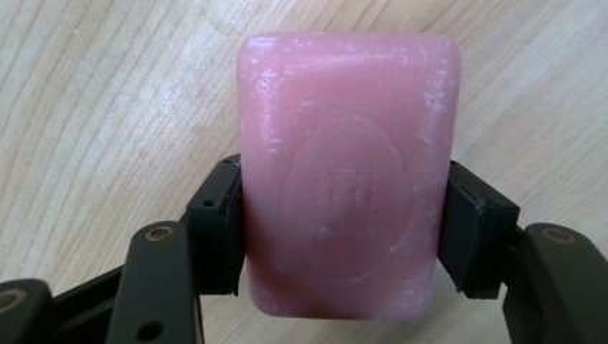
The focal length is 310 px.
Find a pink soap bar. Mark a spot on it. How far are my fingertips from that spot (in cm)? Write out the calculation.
Where the fingertips would meet: at (331, 177), depth ≈ 11.2 cm
Pink soap bar: at (349, 95), depth ≈ 6.4 cm
Ahead = object depth − fingertip depth = 6.4 − 11.2 = -4.8 cm
Right of the fingertips ≈ -0.1 cm
Down from the fingertips ≈ -1.8 cm
Total distance = √(ahead² + right² + down²) = √((-4.8)² + (-0.1)² + (-1.8)²) = 5.1 cm
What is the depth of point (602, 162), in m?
0.109
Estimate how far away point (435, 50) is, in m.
0.063
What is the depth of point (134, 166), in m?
0.111
